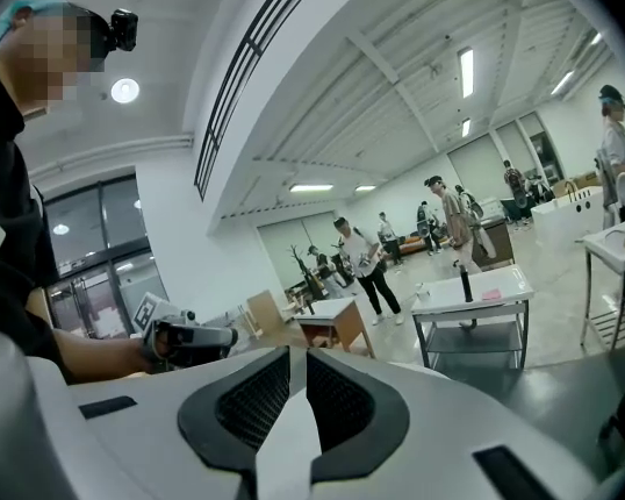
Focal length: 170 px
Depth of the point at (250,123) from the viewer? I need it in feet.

4.7 ft.

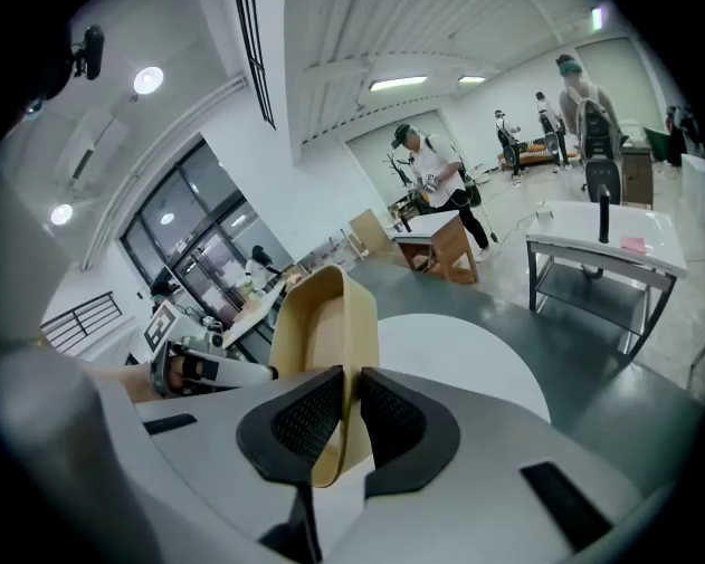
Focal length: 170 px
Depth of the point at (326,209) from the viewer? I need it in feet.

11.2 ft.

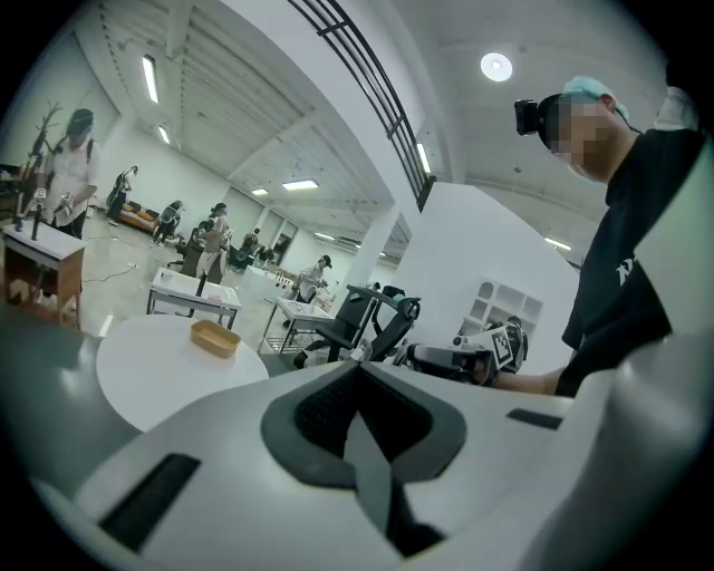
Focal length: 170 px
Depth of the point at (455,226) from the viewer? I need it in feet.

8.3 ft.

